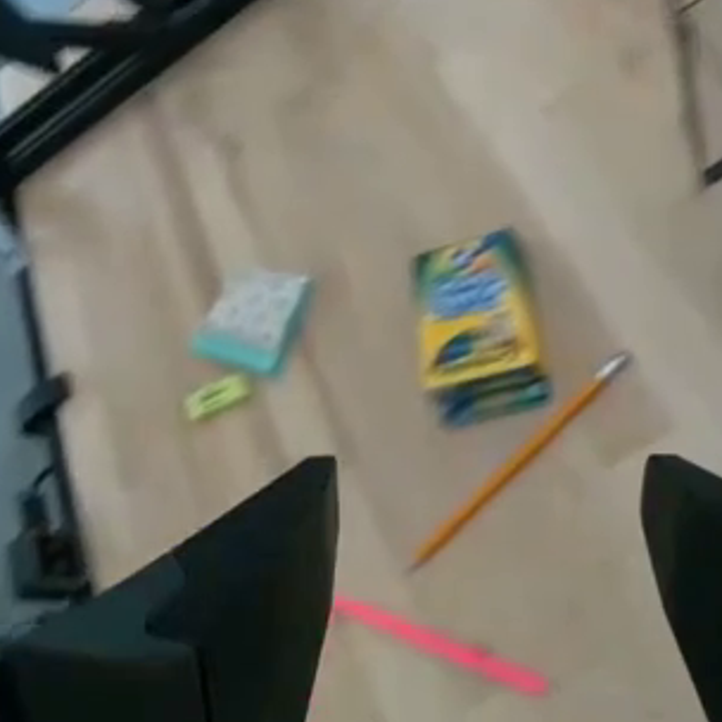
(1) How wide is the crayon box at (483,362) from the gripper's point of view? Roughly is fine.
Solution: 7 centimeters
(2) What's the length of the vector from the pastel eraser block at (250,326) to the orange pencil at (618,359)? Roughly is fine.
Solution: 27 centimeters
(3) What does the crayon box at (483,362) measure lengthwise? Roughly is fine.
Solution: 11 centimeters
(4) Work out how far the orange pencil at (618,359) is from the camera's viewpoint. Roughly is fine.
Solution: 47 centimeters
